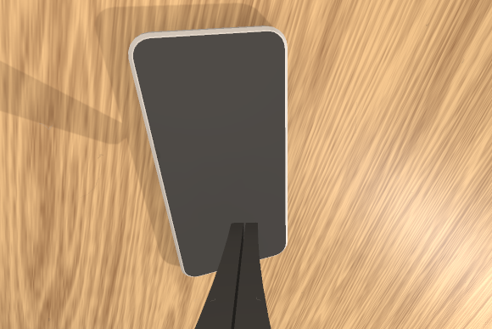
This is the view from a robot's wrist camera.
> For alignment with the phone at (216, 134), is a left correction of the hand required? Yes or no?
Yes
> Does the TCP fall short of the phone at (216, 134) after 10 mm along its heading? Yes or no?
Yes
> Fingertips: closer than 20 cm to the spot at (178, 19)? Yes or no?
Yes
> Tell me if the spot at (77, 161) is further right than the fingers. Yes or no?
No
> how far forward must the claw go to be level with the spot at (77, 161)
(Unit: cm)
1.1 cm
